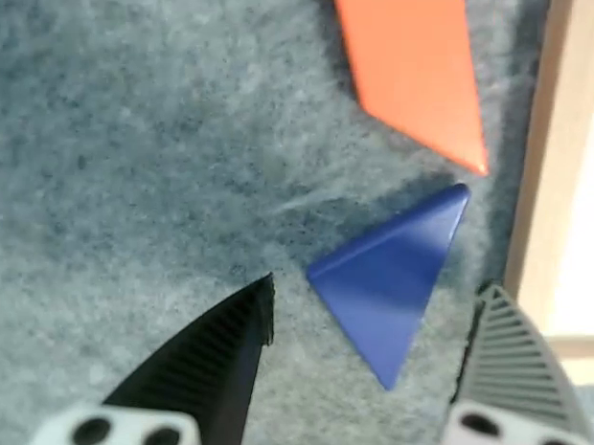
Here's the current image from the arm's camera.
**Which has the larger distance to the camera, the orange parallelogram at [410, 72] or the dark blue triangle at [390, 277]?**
The dark blue triangle.

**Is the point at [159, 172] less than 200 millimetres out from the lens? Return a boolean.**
True

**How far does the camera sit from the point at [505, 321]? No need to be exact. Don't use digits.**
One hundred millimetres.

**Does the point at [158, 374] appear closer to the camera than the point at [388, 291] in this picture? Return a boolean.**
True

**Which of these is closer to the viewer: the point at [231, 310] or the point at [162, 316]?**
The point at [231, 310].

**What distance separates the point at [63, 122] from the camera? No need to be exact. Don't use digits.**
One hundred twelve millimetres.

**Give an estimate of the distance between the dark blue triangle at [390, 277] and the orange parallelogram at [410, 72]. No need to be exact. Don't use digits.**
Fifty-three millimetres.

